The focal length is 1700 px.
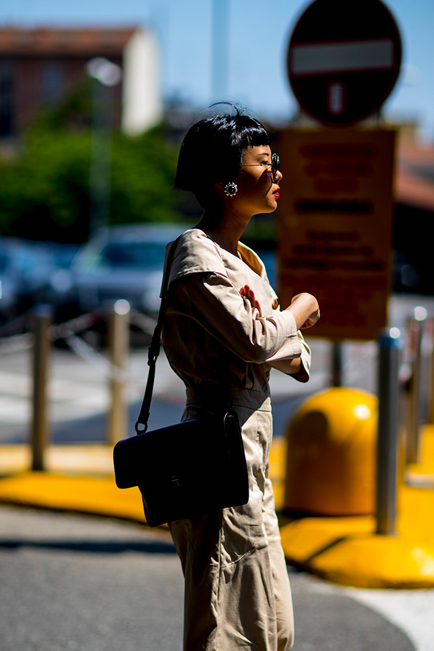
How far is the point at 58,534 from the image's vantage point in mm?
9187

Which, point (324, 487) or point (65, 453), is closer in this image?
point (324, 487)

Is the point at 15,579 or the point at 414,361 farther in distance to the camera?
the point at 414,361

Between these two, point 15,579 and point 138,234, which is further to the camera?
point 138,234

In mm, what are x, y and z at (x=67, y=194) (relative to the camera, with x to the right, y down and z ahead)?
(-6252, -5477, 71125)

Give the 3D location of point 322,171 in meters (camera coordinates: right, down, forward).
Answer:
(0.55, -0.80, 8.89)

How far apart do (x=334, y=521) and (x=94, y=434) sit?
5794 mm

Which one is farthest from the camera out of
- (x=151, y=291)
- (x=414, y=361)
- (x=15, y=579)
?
(x=151, y=291)

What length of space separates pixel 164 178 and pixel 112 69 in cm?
930

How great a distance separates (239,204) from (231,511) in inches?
31.7

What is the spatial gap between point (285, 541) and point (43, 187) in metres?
62.2

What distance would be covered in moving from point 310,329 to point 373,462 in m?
0.79

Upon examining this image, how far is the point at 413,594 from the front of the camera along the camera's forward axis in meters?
7.50

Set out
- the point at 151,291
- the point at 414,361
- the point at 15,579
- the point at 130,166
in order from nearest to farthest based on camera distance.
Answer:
1. the point at 15,579
2. the point at 414,361
3. the point at 151,291
4. the point at 130,166

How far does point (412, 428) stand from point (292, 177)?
368 centimetres

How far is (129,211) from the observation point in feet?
235

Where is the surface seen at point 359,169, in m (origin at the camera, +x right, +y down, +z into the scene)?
(0.73, -0.80, 8.70)

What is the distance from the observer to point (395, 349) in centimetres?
809

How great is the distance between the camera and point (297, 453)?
9094mm

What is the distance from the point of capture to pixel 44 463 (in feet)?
36.8

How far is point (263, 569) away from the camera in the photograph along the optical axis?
4.40 meters

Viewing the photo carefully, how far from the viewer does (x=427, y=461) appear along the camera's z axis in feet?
40.5

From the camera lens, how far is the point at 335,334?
8.95m
